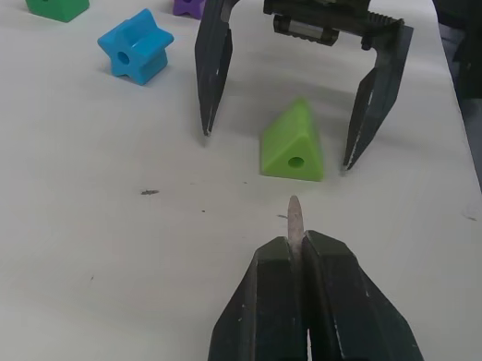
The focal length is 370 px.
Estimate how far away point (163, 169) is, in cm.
17.1
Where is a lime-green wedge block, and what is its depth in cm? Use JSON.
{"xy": [289, 142], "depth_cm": 16.7}
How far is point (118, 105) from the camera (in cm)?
19.5
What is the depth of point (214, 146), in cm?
18.6
